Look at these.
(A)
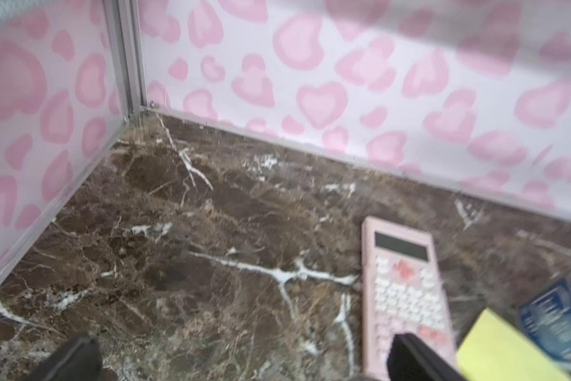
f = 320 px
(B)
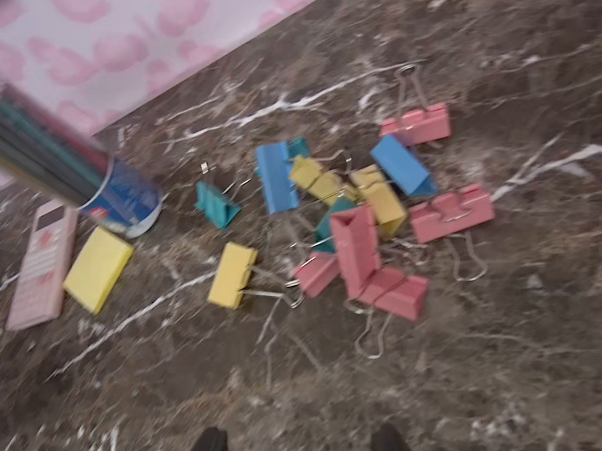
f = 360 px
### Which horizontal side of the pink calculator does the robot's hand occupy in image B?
Right

